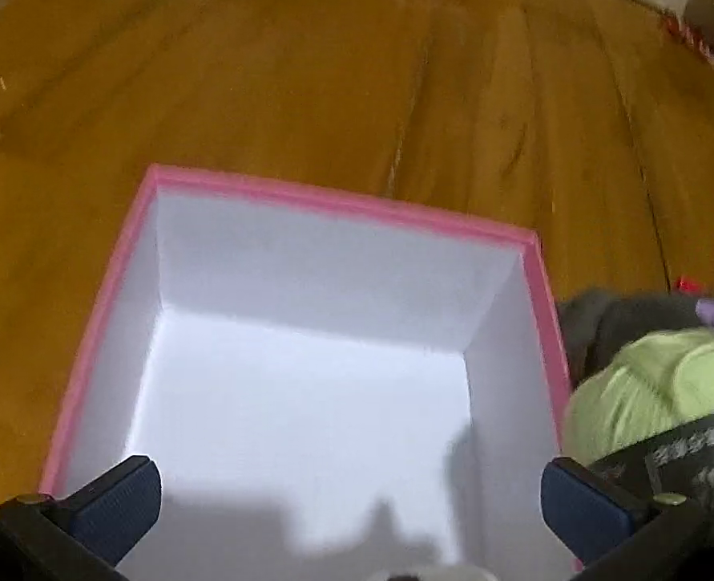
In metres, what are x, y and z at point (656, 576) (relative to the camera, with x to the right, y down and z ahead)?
(0.042, 0.039, 0.069)

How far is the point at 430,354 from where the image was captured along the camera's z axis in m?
0.37

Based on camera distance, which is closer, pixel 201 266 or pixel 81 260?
pixel 201 266

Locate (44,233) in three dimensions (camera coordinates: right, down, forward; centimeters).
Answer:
(-21.4, -4.2, 36.9)

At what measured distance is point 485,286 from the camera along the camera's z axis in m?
0.33

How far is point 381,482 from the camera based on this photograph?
308 mm

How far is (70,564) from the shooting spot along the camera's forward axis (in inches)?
2.75

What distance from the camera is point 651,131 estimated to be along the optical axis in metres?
0.68

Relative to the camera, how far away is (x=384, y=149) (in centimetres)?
50.6

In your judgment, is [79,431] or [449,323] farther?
[449,323]

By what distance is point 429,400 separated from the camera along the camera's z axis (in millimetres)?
348

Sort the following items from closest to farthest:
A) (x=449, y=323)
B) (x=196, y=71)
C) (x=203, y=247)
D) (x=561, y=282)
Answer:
1. (x=203, y=247)
2. (x=449, y=323)
3. (x=561, y=282)
4. (x=196, y=71)

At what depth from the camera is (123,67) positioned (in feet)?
1.69

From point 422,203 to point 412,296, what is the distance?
0.15 metres

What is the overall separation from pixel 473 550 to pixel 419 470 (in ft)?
0.18

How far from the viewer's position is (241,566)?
0.26m

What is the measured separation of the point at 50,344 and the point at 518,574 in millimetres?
283

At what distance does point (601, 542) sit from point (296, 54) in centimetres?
57.5

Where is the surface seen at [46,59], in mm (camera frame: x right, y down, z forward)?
(-306, -233, 505)

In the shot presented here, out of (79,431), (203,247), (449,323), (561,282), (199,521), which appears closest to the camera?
(79,431)

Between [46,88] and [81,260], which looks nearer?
[81,260]

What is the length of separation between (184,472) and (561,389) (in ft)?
0.62

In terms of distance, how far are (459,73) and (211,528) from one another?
21.62 inches
